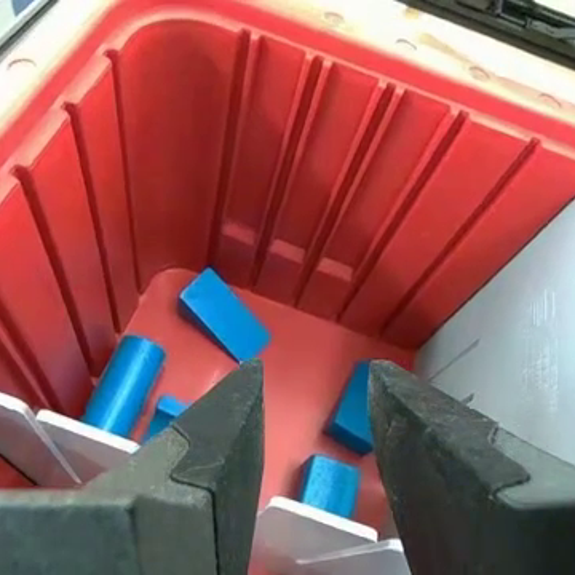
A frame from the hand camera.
Query: Robot hand: nearer to the blue block located at 213,309 or to the grey divider located at 515,356?
Result: grey divider
